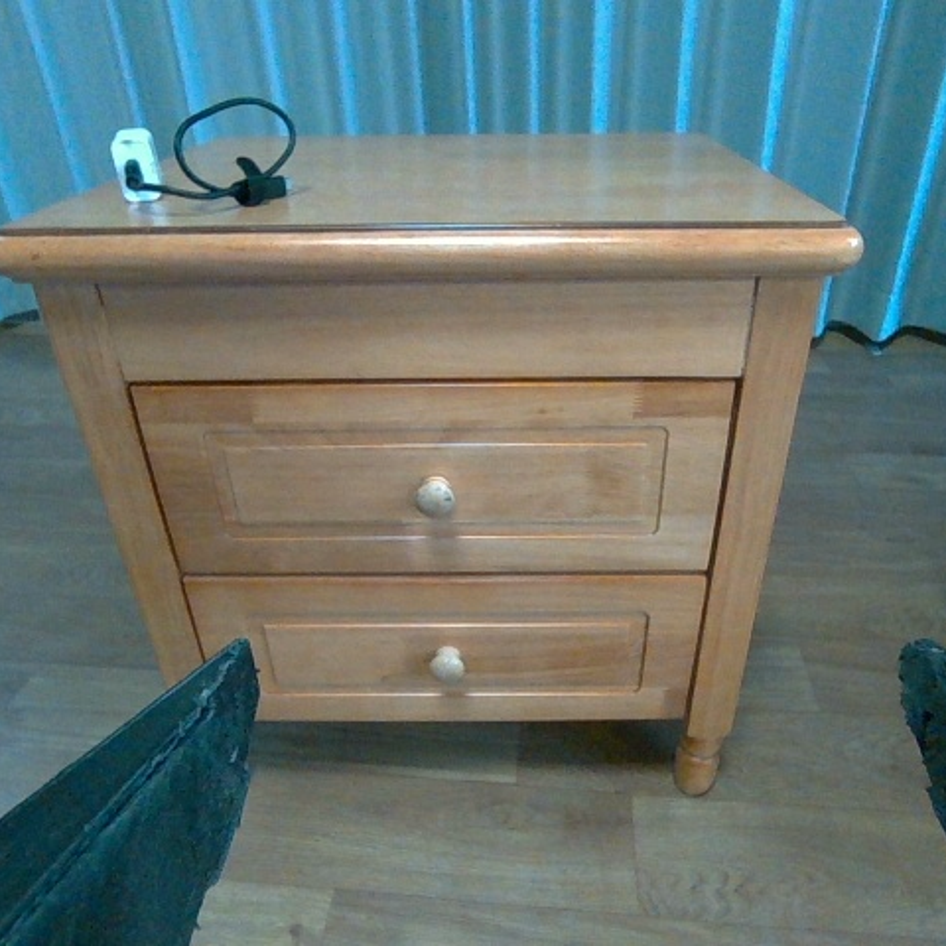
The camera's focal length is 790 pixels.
### Distance of the round knob located at (446, 665) from the lens?
23 inches.

### Straight-line distance, the drawer located at (278, 477) to the round knob located at (446, 665)?
7 inches.

### length the drawer located at (278, 477) please
14 inches.

### At what distance from the camera does the drawer located at (278, 477) appear?
20 inches.

